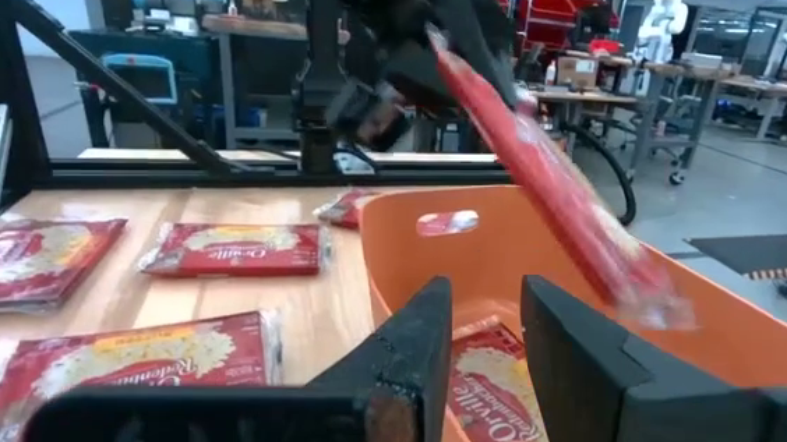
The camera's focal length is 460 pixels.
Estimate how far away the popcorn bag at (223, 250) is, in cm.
44.7
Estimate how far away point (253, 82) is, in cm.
291.7
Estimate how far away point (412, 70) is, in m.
0.27
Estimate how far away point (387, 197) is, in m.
0.37
